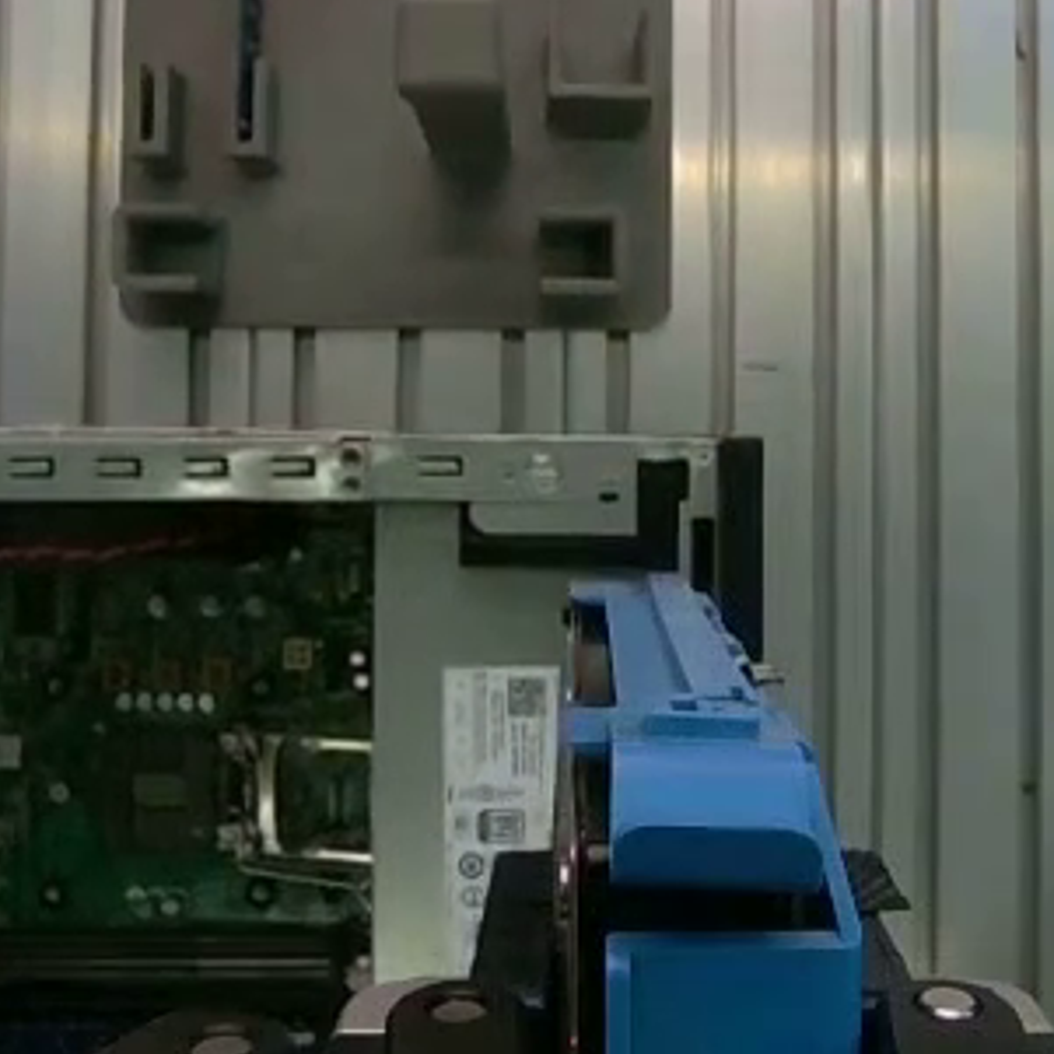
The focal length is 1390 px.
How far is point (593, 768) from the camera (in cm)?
13.9
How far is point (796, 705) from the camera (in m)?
0.532
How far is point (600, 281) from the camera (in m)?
0.490
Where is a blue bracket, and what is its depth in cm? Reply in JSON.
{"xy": [730, 1027], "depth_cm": 11.4}
